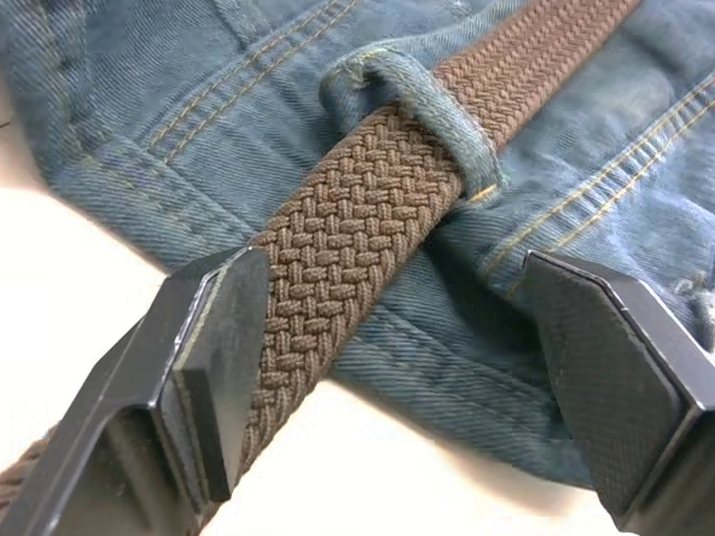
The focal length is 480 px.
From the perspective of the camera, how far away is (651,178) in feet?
0.47

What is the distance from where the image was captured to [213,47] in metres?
0.14

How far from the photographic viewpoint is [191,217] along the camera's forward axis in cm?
11.3

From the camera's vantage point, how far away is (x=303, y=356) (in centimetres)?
9.3

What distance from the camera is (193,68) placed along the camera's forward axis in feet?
0.44

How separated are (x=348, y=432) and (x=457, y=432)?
0.080ft

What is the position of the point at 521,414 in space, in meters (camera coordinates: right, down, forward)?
(0.037, 0.033, 0.106)

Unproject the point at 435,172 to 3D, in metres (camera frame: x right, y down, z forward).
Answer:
(0.018, -0.022, 0.108)

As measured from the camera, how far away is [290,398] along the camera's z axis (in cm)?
9.1

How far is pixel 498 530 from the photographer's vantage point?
101mm

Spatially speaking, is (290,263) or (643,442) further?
(290,263)

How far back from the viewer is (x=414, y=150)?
0.360 feet

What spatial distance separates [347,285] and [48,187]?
0.249ft

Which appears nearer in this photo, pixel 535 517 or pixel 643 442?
pixel 643 442

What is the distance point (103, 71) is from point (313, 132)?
5.6 centimetres

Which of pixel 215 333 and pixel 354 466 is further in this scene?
pixel 354 466

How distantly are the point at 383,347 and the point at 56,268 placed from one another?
74mm

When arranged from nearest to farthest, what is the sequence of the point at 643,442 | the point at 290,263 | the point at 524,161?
the point at 643,442
the point at 290,263
the point at 524,161

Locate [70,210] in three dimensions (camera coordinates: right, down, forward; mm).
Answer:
(-67, -13, 110)

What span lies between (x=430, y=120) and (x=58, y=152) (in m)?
0.09

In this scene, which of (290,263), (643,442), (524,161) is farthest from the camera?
(524,161)

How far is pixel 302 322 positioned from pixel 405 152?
0.05m

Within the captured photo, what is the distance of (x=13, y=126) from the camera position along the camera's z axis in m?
0.11
